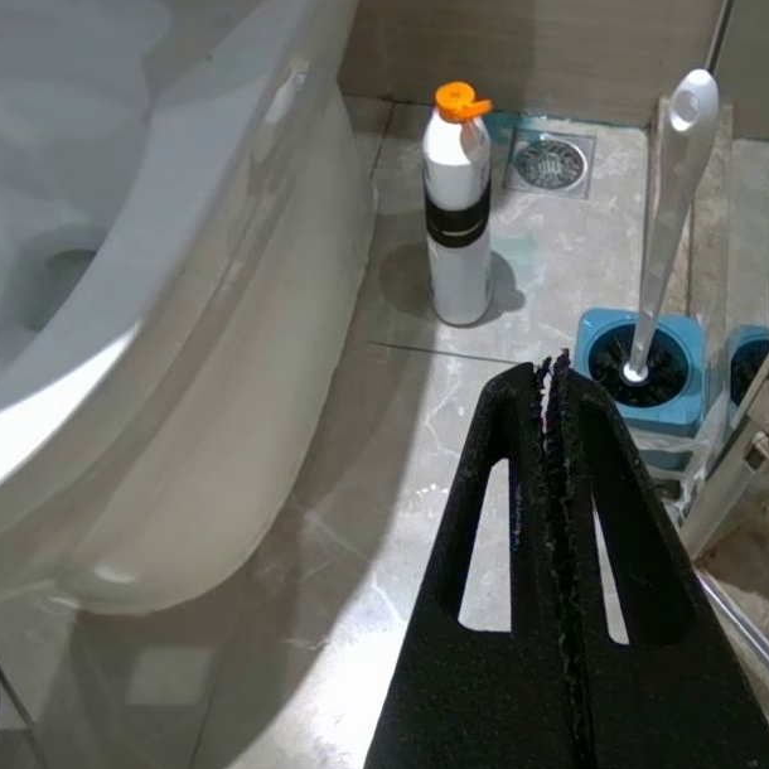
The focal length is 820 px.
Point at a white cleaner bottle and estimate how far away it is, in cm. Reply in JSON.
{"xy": [454, 132], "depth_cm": 61.5}
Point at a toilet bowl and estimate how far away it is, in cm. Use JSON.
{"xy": [11, 196], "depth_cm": 59.1}
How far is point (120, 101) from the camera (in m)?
0.55
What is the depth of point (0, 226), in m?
0.60
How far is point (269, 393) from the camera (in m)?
0.67
